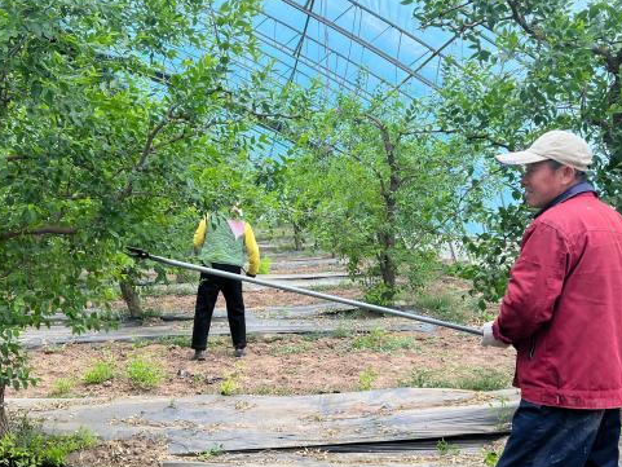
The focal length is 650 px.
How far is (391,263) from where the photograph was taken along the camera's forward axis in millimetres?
8739

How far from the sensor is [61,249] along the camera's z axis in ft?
10.4

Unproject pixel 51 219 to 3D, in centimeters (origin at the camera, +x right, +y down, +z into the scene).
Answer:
(-124, -7, 308)

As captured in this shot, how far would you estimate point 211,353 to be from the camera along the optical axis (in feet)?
20.9

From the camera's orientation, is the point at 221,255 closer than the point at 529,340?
No

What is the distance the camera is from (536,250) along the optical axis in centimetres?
239

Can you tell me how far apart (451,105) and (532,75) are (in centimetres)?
65

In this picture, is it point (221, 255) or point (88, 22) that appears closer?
point (88, 22)

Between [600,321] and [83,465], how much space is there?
2.73m

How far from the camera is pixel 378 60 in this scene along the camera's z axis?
15.4 m

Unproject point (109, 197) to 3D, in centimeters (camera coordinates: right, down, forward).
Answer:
(-92, -16, 294)

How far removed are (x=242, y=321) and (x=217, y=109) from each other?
142 inches

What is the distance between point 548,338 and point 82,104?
78.3 inches

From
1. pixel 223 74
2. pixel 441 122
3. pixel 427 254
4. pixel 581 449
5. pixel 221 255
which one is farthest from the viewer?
pixel 427 254

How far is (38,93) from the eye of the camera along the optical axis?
8.02 ft

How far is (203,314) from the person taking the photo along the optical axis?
6.08 meters

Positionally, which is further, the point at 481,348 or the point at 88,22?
the point at 481,348

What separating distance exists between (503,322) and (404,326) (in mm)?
5090

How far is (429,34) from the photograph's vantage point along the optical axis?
12797mm

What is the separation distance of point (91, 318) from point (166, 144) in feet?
3.17

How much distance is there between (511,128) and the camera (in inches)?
156

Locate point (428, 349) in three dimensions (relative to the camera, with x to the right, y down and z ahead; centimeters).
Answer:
(116, 115, 642)

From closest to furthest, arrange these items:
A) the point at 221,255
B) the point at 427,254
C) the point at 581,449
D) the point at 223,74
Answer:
the point at 581,449, the point at 223,74, the point at 221,255, the point at 427,254
